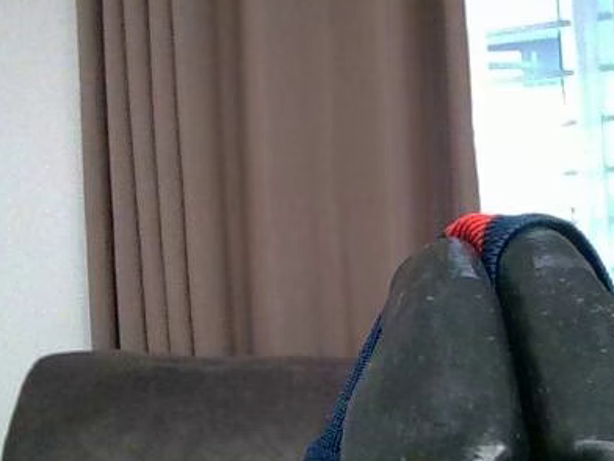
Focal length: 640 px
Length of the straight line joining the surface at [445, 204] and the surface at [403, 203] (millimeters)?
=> 78 millimeters
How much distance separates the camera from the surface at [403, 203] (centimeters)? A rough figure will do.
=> 108 centimeters
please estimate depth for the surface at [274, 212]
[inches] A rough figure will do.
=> 45 inches
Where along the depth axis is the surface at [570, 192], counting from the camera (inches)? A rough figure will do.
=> 41 inches
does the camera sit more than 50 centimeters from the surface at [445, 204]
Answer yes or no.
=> yes
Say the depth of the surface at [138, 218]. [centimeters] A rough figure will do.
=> 126 centimeters
